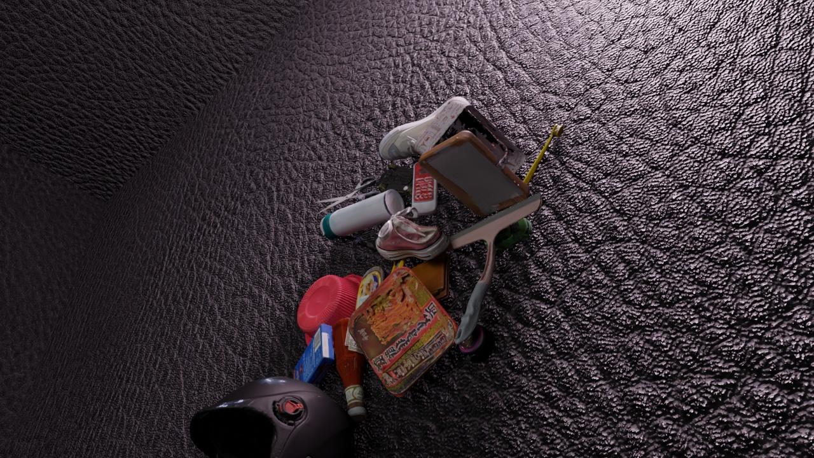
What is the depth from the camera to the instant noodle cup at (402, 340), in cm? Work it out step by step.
Edge pixels: (368, 362), (433, 296)
Actual span across the view ≈ 16.3 cm
Span in pixels = sqrt((433 - 368)^2 + (362 - 296)^2) = 93 px
Focal length ≈ 580 px
Distance = focal length * actual span / span in pixels = 580 * 16.3 / 93 = 101.7 cm
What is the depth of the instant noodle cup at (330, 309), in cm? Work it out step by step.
Edge pixels: (296, 320), (361, 279)
Actual span across the view ≈ 16.5 cm
Span in pixels = sqrt((361 - 296)^2 + (320 - 279)^2) = 77 px
Distance = focal length * actual span / span in pixels = 580 * 16.5 / 77 = 124.3 cm
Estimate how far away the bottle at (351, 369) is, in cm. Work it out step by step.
Edge pixels: (345, 318), (358, 421)
Actual span across the view ≈ 19.7 cm
Span in pixels = sqrt((358 - 345)^2 + (421 - 318)^2) = 104 px
Distance = focal length * actual span / span in pixels = 580 * 19.7 / 104 = 109.9 cm
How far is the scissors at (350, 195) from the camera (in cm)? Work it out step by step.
Edge pixels: (324, 207), (376, 181)
Actual span across the view ≈ 14.6 cm
Span in pixels = sqrt((376 - 324)^2 + (207 - 181)^2) = 58 px
Distance = focal length * actual span / span in pixels = 580 * 14.6 / 58 = 146.0 cm
